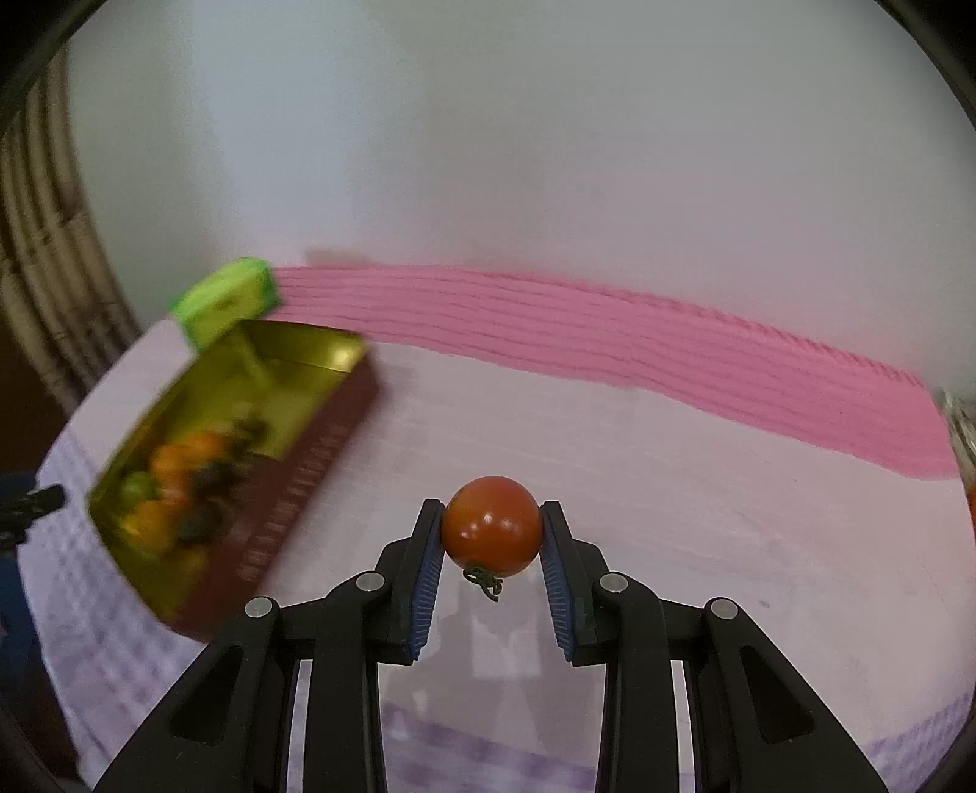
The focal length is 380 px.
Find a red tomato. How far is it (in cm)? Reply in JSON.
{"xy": [489, 524], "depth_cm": 10.1}
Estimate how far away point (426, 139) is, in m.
0.315
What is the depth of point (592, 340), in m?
0.316
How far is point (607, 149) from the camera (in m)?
0.275
